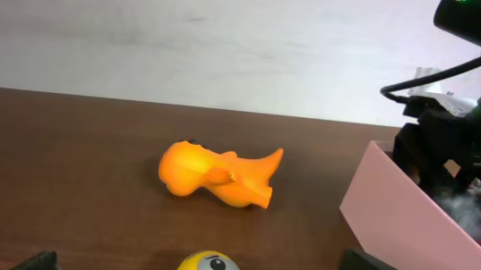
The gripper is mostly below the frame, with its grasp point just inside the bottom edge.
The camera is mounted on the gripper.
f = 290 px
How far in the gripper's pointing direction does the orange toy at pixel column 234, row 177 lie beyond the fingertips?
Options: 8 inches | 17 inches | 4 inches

8 inches

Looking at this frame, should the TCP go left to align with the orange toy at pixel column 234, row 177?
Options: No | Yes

No

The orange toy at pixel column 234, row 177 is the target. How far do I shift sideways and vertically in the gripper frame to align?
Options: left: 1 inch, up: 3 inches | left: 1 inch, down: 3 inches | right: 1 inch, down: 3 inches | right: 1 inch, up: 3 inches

right: 1 inch, down: 3 inches

